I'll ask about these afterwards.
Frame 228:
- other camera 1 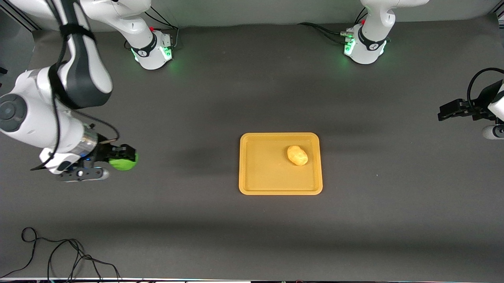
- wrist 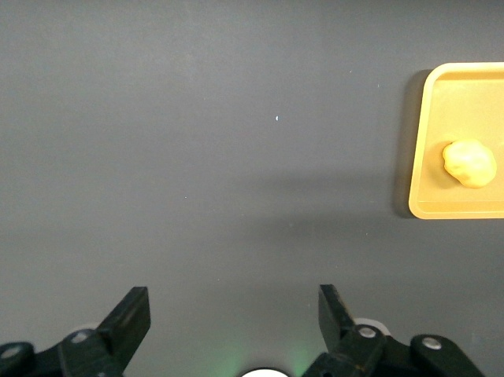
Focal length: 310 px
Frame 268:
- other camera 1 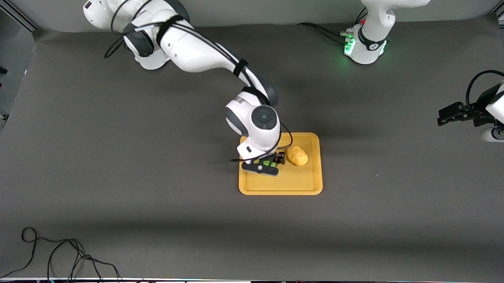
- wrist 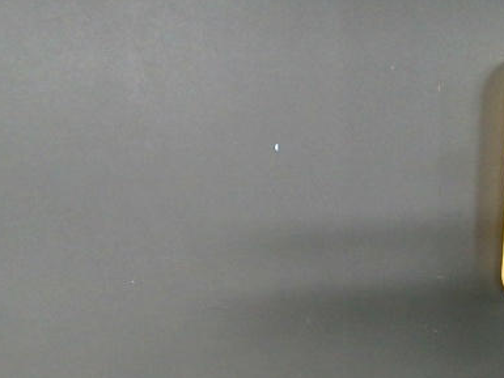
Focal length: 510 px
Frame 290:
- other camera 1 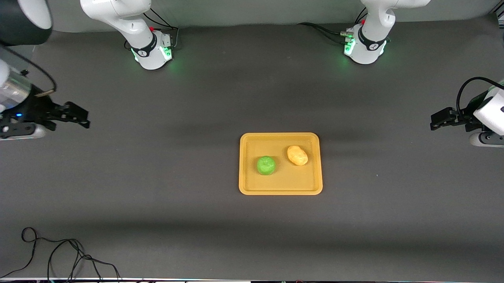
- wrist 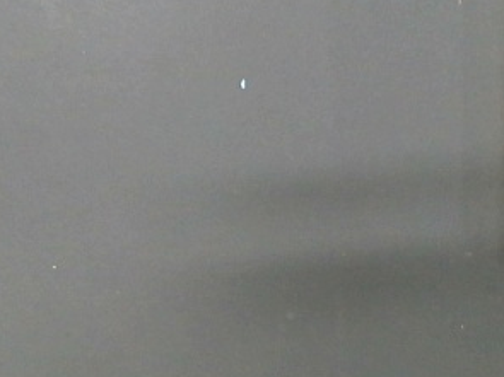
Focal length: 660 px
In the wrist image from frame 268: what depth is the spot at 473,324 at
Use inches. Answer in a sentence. The range from the camera to the spot at 473,324 is 22.6 inches.
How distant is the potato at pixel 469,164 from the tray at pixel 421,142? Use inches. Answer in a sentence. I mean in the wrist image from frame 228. The 3D distance between the tray at pixel 421,142 and the potato at pixel 469,164 comes to 3.2 inches.
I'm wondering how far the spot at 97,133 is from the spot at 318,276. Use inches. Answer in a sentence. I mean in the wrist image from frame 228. The distance separating the spot at 318,276 and the spot at 97,133 is roughly 19.5 inches.
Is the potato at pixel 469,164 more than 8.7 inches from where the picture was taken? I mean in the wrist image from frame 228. yes
